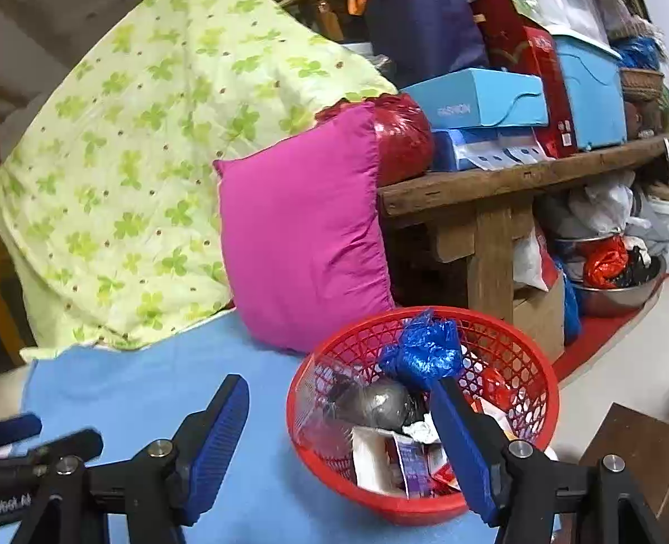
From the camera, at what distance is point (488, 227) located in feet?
1.954

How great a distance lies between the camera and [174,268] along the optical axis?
40.97 inches

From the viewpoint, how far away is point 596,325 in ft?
3.212

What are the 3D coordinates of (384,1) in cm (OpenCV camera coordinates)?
(11.2, -62.3, 59.9)

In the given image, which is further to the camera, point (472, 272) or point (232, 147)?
point (232, 147)

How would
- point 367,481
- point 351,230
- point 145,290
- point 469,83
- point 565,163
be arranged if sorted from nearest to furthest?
point 367,481, point 351,230, point 469,83, point 565,163, point 145,290

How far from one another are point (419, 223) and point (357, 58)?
1.463 ft

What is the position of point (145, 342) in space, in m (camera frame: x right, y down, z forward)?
(-0.559, 0.203, 0.887)

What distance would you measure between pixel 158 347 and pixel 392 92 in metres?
0.837

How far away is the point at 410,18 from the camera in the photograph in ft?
1.884

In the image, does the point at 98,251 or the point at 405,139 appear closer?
the point at 405,139

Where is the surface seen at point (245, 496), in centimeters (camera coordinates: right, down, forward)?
(-10.5, 26.1, 32.9)

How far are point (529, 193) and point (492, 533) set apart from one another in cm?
63.0

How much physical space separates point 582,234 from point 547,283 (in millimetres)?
400

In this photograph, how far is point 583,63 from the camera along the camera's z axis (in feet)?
1.965

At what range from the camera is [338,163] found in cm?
42.9

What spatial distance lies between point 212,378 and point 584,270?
1219mm

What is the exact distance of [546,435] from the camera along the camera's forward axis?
0.198 meters

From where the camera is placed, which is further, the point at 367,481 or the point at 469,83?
the point at 469,83

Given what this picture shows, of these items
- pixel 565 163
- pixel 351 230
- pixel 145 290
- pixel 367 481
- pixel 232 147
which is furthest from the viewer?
pixel 145 290

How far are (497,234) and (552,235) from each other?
2.065ft

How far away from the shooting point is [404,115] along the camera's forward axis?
521 millimetres

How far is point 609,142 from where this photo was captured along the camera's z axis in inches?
28.81
